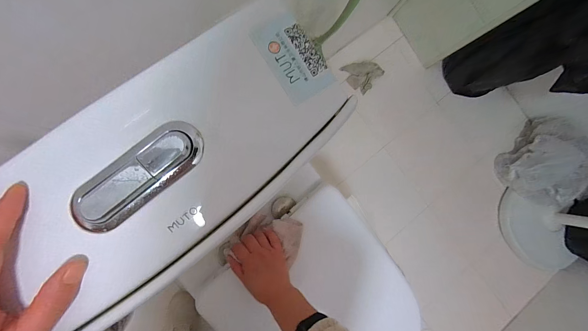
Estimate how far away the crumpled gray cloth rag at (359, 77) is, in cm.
102.0
